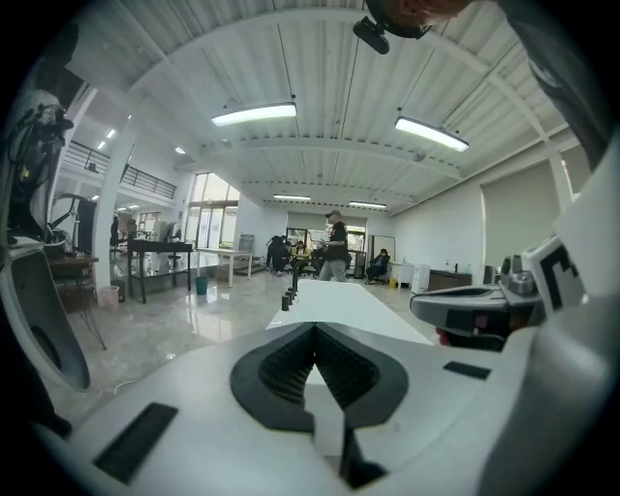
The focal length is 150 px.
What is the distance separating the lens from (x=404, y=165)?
101.32 inches

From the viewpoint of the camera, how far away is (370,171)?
313.4 centimetres

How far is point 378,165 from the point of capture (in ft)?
9.194

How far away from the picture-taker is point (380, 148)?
2186 millimetres

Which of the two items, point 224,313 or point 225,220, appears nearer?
point 224,313

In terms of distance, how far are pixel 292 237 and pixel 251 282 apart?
2581 millimetres

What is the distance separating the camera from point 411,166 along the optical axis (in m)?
2.538

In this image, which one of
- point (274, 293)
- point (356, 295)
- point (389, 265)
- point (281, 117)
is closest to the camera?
point (356, 295)

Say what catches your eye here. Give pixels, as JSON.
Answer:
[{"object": "person", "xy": [335, 246]}]

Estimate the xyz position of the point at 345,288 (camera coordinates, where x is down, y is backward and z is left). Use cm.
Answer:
(44.5, -159.4, -37.3)

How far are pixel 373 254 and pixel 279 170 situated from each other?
439.4 centimetres

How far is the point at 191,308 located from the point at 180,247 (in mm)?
1104

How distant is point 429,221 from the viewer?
140.16 inches

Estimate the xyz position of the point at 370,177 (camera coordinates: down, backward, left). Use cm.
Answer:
(-182.8, -340.9, -149.9)

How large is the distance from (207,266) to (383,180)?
5042mm

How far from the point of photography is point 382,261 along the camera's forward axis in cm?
484.8

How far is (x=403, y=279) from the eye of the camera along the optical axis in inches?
166.09

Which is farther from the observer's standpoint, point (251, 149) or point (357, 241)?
point (357, 241)
